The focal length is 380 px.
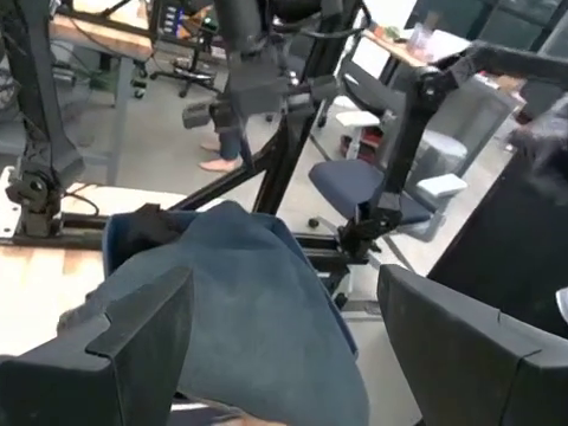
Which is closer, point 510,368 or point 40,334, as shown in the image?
point 510,368

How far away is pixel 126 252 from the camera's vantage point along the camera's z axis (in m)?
0.480

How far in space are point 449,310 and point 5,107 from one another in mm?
2374

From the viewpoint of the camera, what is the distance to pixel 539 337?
0.068 meters

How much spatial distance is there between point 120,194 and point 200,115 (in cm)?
40.3

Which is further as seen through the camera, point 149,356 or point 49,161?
point 49,161

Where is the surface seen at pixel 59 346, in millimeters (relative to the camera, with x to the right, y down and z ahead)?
(-36, 22, 58)

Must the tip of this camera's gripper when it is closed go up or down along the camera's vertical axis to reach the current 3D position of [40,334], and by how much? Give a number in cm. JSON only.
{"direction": "down", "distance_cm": 14.2}

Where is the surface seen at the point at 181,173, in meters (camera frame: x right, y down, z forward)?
(-0.668, -0.257, 2.440)

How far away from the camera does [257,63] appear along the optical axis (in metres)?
0.405

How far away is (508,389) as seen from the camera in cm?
6.3

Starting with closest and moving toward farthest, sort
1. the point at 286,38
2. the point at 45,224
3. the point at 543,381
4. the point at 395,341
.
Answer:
the point at 543,381 → the point at 395,341 → the point at 286,38 → the point at 45,224

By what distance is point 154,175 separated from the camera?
7.573ft

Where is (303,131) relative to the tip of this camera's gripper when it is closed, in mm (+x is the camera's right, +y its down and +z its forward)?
(28, -147, 499)

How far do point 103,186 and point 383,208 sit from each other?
0.560 meters

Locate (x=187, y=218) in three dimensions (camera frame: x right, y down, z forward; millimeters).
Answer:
(-137, 8, 533)

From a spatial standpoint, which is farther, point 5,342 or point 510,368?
point 5,342

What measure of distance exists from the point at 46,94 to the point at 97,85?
104.14 inches

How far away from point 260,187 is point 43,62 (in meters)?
0.371

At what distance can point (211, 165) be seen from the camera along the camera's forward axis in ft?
8.703

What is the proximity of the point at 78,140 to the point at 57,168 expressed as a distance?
1.932 meters

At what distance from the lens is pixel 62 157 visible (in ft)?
1.748

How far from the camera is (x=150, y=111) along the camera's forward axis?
9.945 feet

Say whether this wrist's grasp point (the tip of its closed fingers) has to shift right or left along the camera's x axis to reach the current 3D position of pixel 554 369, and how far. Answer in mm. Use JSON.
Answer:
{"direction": "right", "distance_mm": 37}

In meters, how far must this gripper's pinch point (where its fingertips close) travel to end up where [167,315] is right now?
0.040

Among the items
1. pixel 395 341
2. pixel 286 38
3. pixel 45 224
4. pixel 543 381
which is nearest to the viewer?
pixel 543 381

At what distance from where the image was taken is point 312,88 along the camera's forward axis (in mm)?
435
